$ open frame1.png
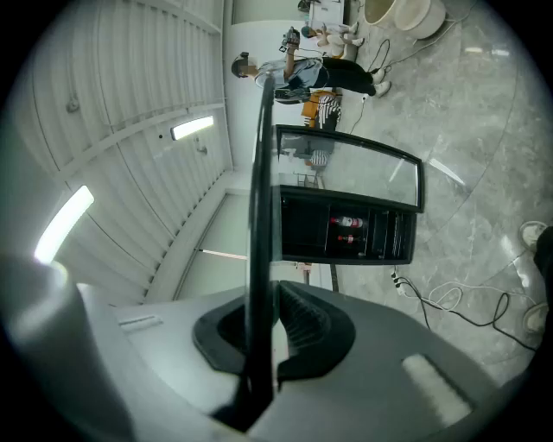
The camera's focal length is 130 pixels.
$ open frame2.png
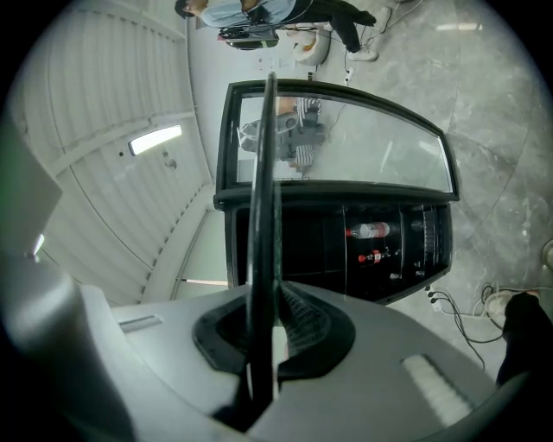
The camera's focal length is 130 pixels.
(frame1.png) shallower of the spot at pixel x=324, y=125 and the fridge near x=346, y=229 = The fridge near x=346, y=229.
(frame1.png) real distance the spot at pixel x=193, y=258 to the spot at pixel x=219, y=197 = 5.4 feet.
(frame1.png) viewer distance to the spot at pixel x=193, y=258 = 7.1 feet.
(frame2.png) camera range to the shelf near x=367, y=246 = 1.6 feet.
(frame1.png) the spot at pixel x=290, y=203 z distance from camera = 2.5 feet.
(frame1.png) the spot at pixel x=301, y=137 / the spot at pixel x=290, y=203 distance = 1.3 feet.
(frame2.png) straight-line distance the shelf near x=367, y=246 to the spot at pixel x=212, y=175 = 13.0 feet.
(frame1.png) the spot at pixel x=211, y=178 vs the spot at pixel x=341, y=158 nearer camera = The spot at pixel x=341, y=158.
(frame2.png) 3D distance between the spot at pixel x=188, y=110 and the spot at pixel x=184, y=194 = 6.6 feet.
